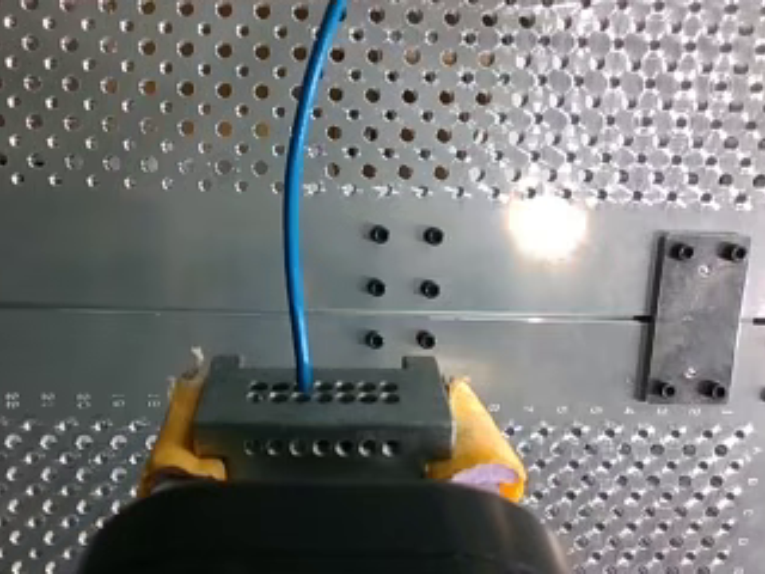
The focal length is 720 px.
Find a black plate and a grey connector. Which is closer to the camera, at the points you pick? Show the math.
Black plate: at (699, 316), depth ≈ 41.4 cm
Grey connector: at (323, 414), depth ≈ 11.3 cm
Compare the depths: 11.3 < 41.4
Closer: grey connector
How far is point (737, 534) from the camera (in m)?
0.45
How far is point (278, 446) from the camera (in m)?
0.11
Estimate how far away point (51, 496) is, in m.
0.43
